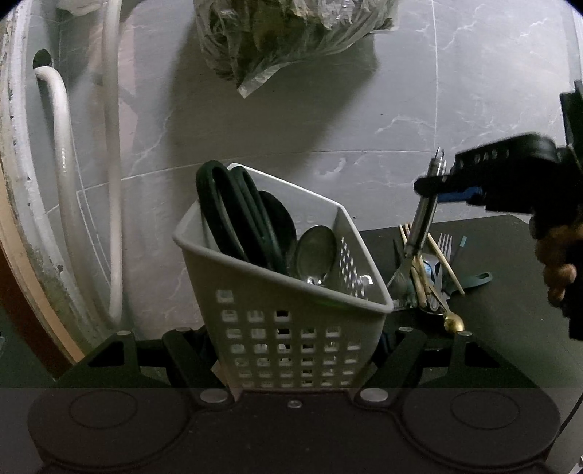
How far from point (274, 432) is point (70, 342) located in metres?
0.44

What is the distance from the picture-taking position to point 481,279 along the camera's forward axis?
0.32 m

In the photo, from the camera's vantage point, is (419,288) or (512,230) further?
(512,230)

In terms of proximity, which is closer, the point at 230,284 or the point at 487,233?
the point at 230,284

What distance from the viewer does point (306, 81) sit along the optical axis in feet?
1.09

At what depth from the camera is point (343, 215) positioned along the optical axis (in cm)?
17.9

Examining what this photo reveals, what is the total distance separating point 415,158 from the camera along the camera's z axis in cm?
42.3

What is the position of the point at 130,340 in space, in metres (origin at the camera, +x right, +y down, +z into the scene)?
(-0.061, 0.033, 0.083)

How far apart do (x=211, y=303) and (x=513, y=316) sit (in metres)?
0.36

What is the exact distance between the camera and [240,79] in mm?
230

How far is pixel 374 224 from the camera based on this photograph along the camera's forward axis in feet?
1.54

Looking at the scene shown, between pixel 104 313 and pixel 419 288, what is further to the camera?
pixel 419 288

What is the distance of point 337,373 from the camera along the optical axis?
109 mm

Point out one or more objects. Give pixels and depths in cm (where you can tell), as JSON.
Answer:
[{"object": "dark worktop", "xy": [510, 292], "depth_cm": 29.7}, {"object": "spoon", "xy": [315, 252]}, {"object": "grey perforated caddy", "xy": [292, 328], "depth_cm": 9.9}]

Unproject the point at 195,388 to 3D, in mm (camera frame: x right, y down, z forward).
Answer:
(-25, 34, 58)

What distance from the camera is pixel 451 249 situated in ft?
1.33

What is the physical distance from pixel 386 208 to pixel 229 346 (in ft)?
1.36

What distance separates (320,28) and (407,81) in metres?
0.24
